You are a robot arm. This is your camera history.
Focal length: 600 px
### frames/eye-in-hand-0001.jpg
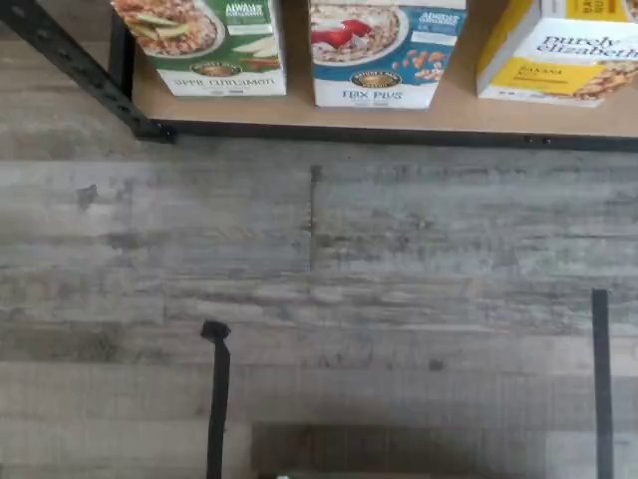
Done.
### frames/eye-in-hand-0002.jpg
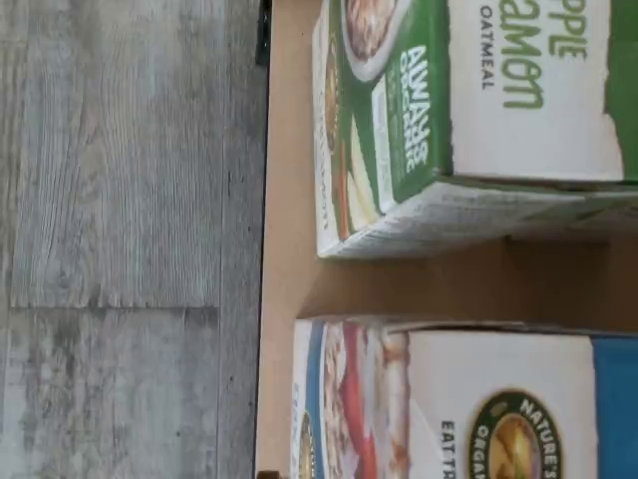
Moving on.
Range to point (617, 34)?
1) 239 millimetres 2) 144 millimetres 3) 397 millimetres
2
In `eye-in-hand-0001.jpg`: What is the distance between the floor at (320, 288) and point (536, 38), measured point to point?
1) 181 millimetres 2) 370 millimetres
2
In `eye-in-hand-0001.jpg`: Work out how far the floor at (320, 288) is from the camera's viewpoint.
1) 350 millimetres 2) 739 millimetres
2
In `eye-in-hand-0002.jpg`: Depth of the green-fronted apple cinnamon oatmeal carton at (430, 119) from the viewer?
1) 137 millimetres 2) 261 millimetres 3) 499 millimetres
1
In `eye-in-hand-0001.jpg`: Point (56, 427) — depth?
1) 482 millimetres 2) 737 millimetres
2
